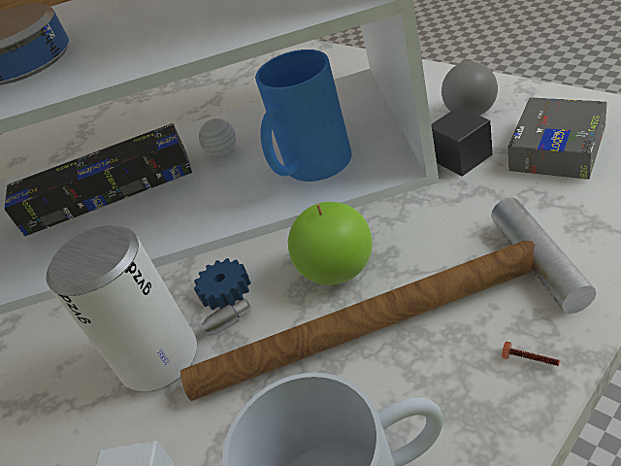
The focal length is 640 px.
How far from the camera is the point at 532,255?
47.8 cm

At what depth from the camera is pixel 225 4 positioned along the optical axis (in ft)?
1.83

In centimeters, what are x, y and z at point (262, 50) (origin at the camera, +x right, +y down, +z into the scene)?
(-3.7, -13.9, 49.1)

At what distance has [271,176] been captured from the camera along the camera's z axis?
655mm

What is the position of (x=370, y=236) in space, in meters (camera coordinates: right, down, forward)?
(0.048, 0.003, 0.517)

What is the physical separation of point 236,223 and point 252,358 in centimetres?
17.6

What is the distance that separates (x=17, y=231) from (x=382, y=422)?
0.50 metres

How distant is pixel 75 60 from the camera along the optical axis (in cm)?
54.5

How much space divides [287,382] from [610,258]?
276 mm

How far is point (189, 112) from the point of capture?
820mm

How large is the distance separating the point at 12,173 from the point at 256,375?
19.90 inches

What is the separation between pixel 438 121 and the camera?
23.66 inches

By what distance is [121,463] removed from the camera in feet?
1.39

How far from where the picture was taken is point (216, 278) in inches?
22.07

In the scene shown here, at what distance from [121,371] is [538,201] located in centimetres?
36.9

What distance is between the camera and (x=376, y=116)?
0.69m

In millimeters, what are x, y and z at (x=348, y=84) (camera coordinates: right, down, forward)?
(45, -174, 752)

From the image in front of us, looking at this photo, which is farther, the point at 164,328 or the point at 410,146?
the point at 410,146

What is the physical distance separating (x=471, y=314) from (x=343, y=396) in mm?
148
